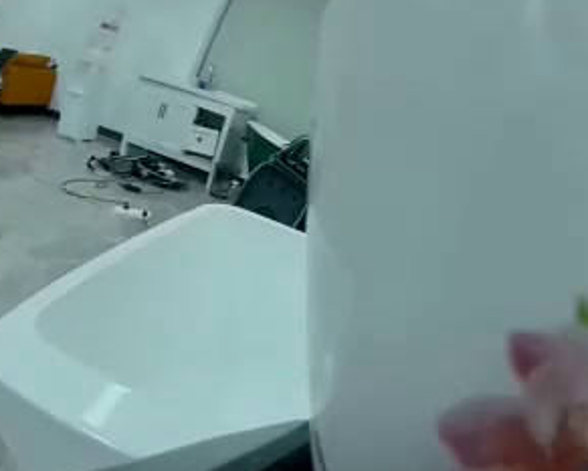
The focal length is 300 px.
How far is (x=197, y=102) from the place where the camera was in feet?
9.246

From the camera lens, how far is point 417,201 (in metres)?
0.058

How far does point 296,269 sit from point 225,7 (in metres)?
3.359

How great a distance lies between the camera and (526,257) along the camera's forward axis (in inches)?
1.89

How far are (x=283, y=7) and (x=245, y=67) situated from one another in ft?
2.449

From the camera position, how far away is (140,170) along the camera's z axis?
103.49 inches

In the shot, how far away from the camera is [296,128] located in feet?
10.772

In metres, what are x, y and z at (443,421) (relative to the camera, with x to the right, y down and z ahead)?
(0.030, 0.041, 0.053)

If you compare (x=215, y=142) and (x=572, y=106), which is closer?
(x=572, y=106)

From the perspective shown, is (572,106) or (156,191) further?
(156,191)

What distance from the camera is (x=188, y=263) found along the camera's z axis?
76.3 centimetres

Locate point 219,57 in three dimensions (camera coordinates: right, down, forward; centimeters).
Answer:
(-87.7, -186.6, 320.8)

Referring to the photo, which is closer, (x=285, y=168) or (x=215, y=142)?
(x=285, y=168)

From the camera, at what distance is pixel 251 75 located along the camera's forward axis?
126.22 inches

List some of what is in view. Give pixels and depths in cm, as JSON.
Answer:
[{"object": "bottle", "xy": [498, 219], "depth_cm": 5.0}]

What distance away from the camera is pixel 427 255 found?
56mm

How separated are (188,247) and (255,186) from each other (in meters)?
0.834

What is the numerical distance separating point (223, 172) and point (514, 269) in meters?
3.181
